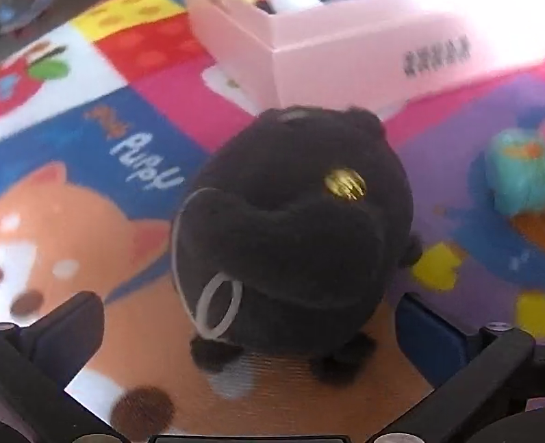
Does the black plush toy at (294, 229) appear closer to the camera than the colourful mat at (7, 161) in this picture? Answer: yes
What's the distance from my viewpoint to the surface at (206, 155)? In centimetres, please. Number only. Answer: 27
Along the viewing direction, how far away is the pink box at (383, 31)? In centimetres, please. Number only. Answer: 25
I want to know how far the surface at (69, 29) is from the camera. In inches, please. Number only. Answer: 18
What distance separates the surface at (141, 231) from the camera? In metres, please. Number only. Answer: 0.23
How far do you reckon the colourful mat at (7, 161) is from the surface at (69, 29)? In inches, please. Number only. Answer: 8
